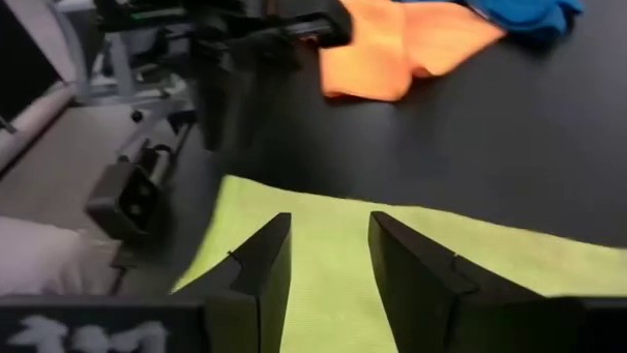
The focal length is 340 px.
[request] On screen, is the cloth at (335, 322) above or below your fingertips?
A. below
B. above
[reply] A. below
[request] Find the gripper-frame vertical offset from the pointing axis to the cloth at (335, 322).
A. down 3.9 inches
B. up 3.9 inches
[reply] A. down 3.9 inches
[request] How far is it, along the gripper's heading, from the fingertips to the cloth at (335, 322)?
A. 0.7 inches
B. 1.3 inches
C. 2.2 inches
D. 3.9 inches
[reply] C. 2.2 inches
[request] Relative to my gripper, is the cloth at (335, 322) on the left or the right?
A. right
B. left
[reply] A. right
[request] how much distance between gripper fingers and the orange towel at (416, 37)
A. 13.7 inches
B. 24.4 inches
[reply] A. 13.7 inches
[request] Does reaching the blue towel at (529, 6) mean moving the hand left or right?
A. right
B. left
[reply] A. right
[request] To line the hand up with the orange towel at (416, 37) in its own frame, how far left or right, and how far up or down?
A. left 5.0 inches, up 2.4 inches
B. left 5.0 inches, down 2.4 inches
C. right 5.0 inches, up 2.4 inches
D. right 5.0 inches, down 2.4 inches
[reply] C. right 5.0 inches, up 2.4 inches
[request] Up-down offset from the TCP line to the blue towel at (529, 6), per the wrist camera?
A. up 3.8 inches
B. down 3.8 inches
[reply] A. up 3.8 inches
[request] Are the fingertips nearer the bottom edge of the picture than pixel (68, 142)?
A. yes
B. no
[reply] A. yes
